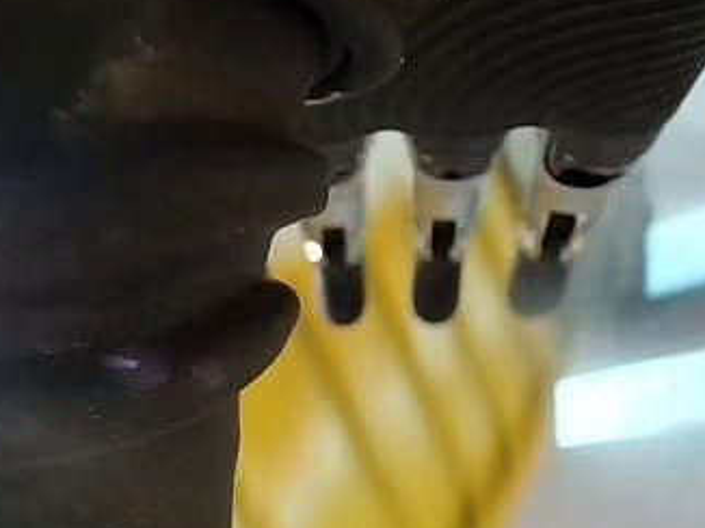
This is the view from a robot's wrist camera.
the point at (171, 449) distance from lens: 2.4 inches
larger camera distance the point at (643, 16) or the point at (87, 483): The point at (643, 16)
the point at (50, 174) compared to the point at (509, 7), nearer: The point at (50, 174)
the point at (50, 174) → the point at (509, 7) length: 2.1 inches
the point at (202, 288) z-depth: 2.4 inches
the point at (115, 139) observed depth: 2.0 inches
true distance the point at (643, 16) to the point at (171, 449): 2.8 inches
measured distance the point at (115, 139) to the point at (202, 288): 0.6 inches
